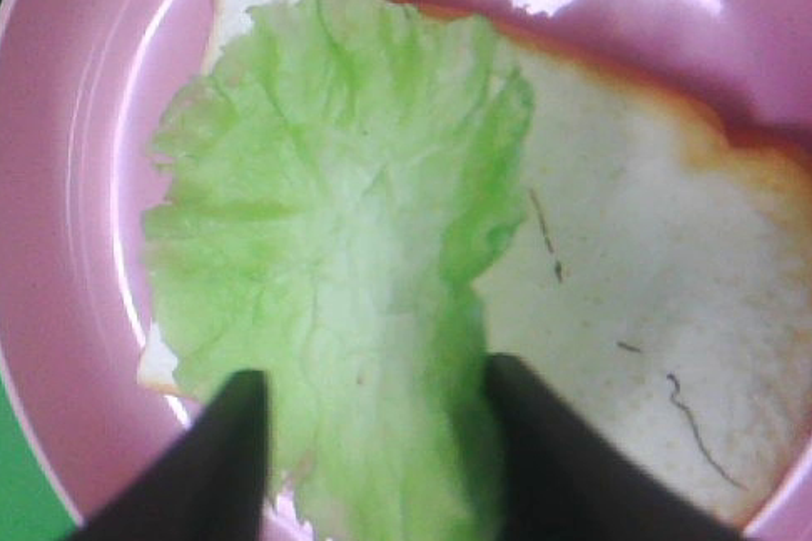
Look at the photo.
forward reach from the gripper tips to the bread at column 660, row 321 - 2.4 centimeters
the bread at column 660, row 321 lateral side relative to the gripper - Right
